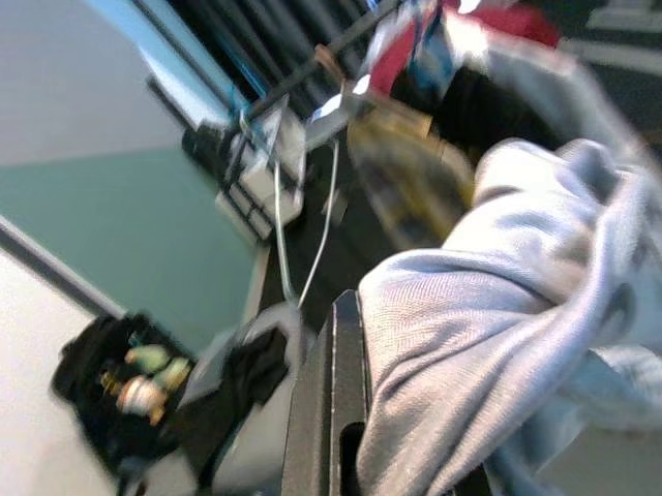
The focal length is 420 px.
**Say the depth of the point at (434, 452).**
60 mm

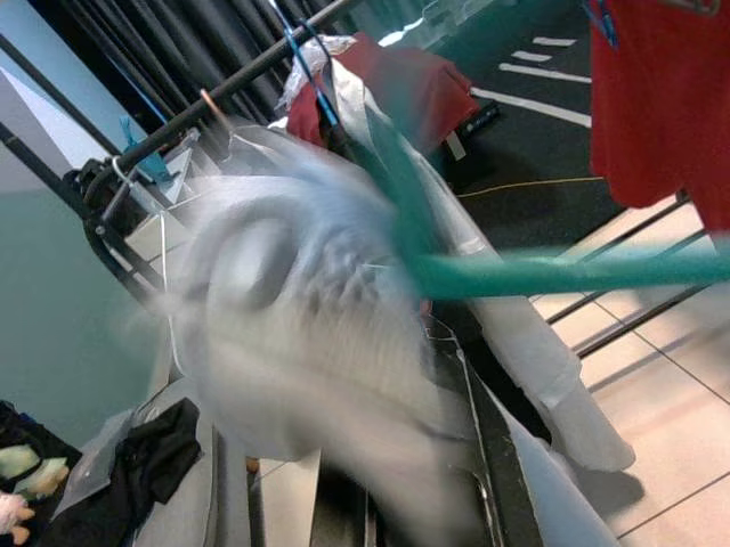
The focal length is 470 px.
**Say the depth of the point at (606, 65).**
776 mm

